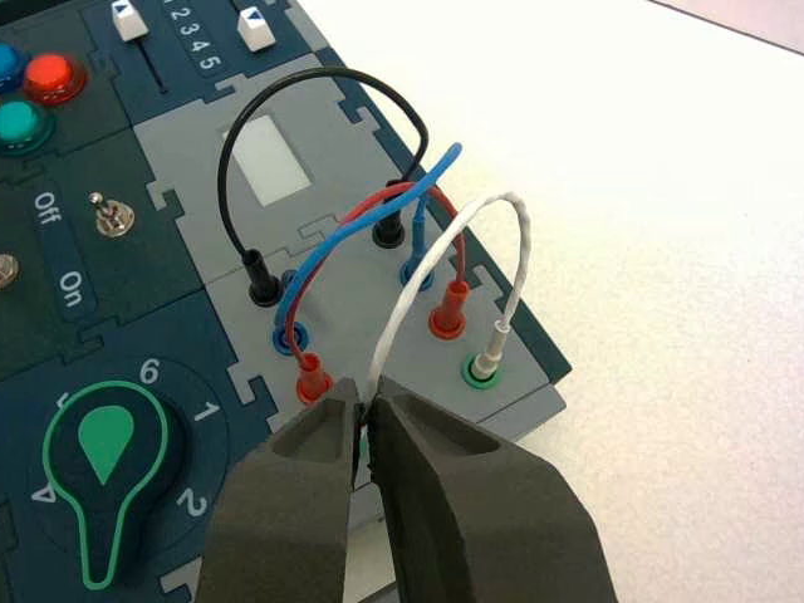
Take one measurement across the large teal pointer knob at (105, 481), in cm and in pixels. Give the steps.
Actual span: about 4.0 cm
Opposite edges: (43, 448), (150, 506)
Apparent span = sqrt((150 - 43)^2 + (506 - 448)^2) = 122 px
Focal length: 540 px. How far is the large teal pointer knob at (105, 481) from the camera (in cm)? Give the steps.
Depth = focal length * actual span / apparent span = 540 * 4.0 / 122 = 17.7 cm
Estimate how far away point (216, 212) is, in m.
0.234
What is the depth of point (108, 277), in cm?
22.3
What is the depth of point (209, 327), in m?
0.211
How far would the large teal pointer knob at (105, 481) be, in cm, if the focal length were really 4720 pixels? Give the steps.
Depth = focal length * actual span / apparent span = 4720 * 4.0 / 122 = 154.8 cm
